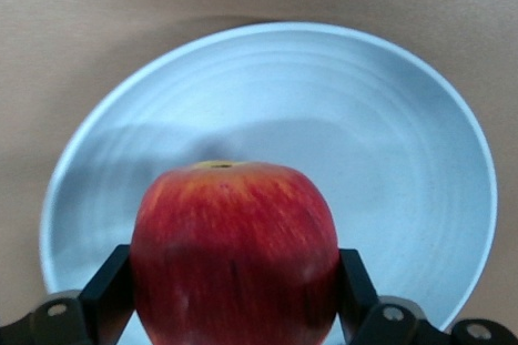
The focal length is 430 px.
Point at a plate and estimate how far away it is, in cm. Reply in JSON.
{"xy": [328, 101], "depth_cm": 18.9}
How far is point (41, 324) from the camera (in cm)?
10.4
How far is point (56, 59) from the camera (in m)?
0.17
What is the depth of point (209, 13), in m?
0.18
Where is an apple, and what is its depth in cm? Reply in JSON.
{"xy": [234, 252], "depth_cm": 12.2}
